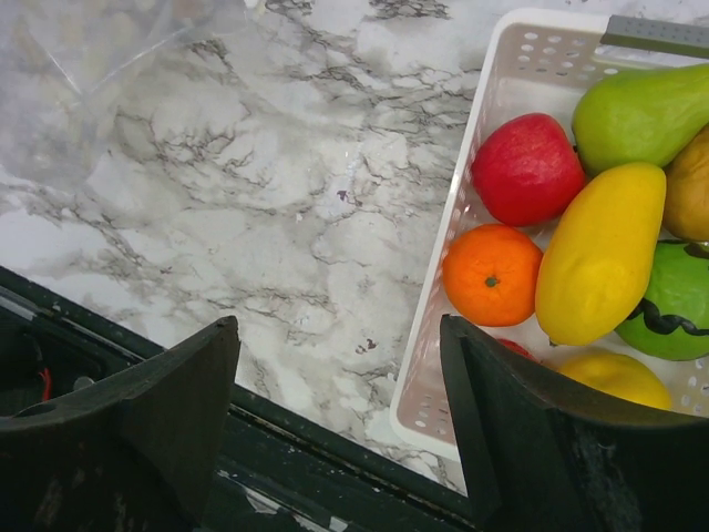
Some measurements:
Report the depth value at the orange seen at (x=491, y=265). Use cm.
approx. 29.2 cm

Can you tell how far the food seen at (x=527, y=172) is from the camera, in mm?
approx. 280 mm

